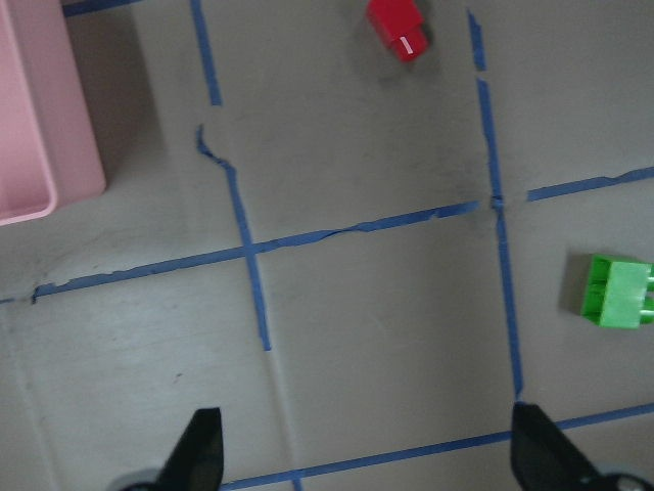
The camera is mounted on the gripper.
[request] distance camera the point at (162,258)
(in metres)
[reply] about 0.454 m
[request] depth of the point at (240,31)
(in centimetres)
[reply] about 42.0 cm
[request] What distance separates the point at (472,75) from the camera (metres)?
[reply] about 0.428 m
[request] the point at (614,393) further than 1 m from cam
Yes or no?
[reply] no
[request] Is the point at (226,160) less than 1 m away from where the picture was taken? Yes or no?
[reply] yes
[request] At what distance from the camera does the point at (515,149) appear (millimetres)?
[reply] about 439 mm
